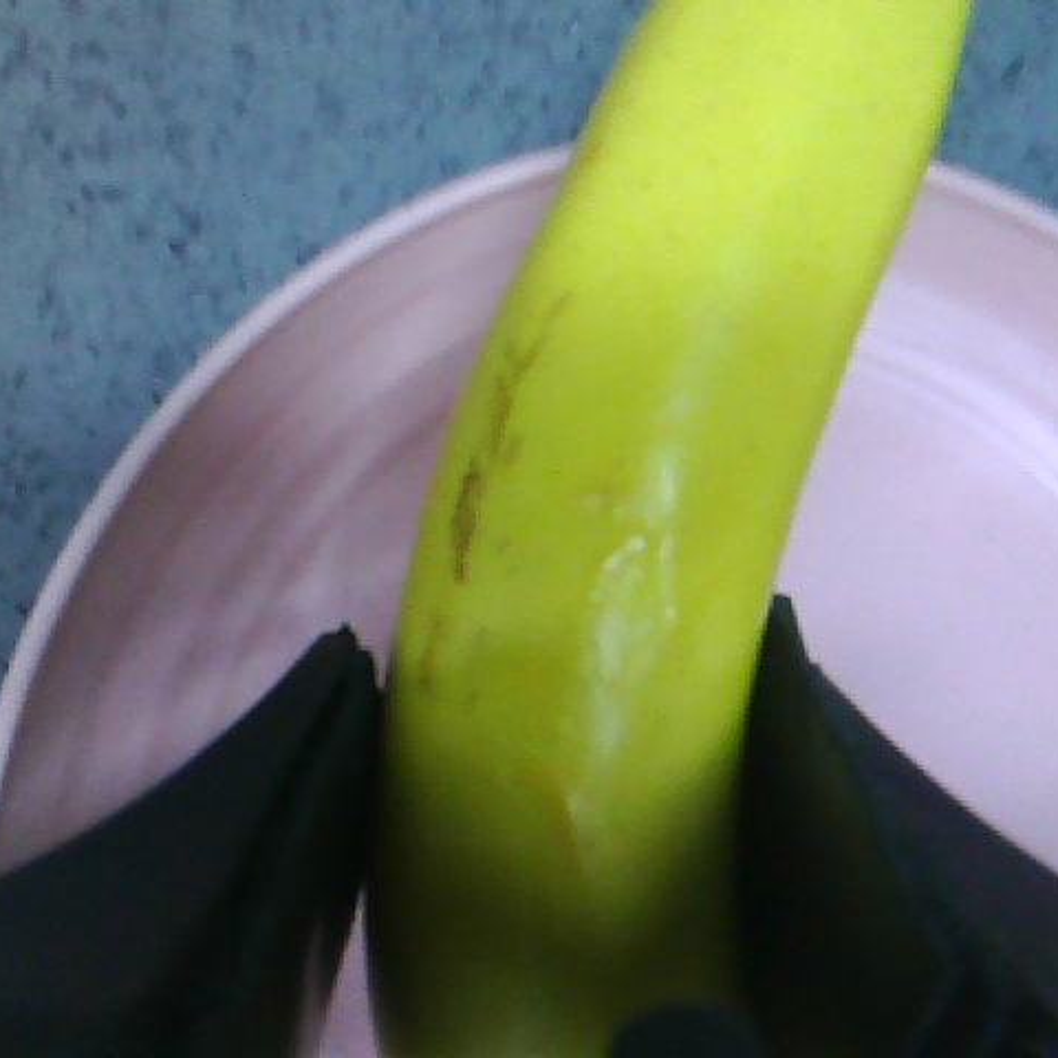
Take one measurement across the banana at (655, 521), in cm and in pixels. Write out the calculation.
Actual size ≈ 3.6 cm
Opposite edges: (437, 470), (780, 551)
Size in pixels = √((780 - 437)² + (551 - 470)²) = 352 px
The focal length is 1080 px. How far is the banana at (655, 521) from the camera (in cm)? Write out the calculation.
Distance = focal length × actual size / size in pixels = 1080 × 3.6 / 352 = 11.0 cm
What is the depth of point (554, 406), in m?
0.105
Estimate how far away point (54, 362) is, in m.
0.157
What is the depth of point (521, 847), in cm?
10.0
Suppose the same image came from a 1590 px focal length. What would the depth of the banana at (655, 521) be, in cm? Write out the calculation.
Distance = focal length × actual size / size in pixels = 1590 × 3.6 / 352 = 16.3 cm
